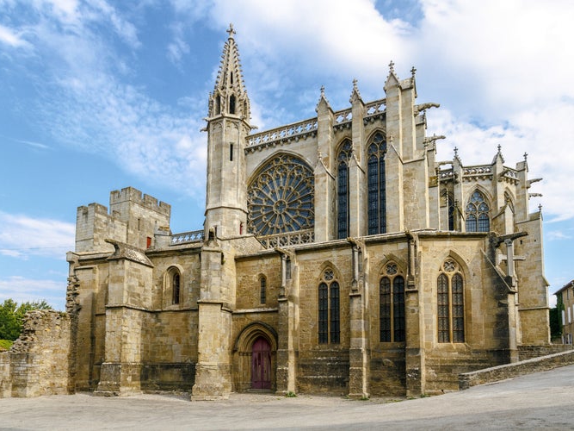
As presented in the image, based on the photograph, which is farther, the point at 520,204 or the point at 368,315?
the point at 520,204

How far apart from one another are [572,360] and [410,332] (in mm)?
5129

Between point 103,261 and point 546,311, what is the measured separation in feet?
77.7

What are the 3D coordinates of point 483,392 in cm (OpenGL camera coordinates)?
(487, -439, -1360)

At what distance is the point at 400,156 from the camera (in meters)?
27.2

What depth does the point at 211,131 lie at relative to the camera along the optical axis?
32.2 m

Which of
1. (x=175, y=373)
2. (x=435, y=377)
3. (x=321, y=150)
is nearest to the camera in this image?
(x=435, y=377)

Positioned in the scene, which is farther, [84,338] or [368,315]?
[84,338]

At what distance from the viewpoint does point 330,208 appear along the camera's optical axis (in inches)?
1126

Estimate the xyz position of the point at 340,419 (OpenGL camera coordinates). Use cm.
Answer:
(116, -444, -1190)

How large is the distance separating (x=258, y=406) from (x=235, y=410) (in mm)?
1304

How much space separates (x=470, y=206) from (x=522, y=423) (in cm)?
2793

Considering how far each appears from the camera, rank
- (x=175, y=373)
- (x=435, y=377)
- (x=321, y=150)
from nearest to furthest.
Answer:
1. (x=435, y=377)
2. (x=175, y=373)
3. (x=321, y=150)

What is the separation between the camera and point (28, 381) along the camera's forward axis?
69.2 feet

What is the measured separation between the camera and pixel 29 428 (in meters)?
13.1

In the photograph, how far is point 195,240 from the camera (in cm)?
3203

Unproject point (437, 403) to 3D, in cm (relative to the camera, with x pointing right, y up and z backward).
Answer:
(350, -437, -1272)

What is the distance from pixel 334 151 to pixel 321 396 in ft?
45.7

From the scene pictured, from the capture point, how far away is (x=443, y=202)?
33.6m

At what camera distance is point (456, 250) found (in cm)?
2049

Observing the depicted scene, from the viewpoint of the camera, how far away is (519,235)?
1965cm

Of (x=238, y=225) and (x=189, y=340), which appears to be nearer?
(x=189, y=340)

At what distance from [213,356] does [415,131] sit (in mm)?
15013
